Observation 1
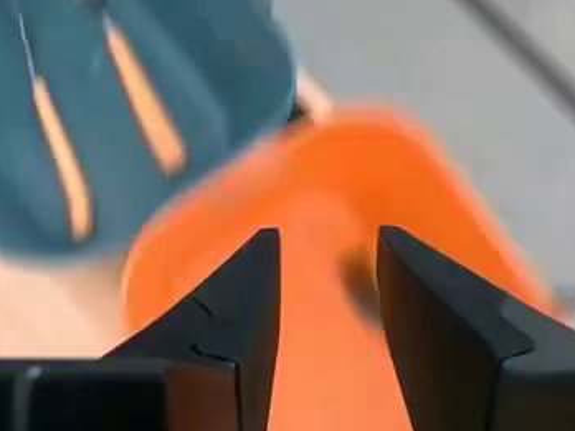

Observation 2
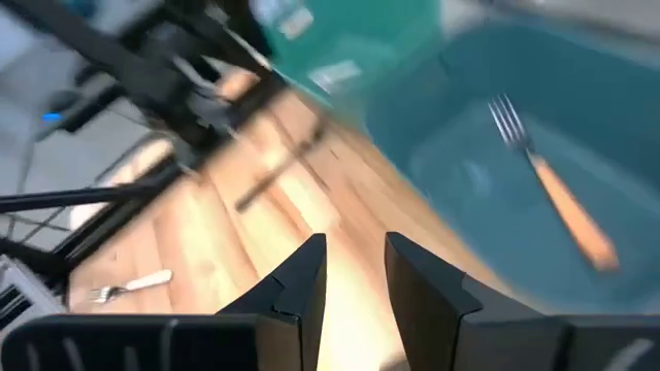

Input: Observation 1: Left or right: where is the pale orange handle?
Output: Left.
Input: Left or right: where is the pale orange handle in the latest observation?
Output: Right.
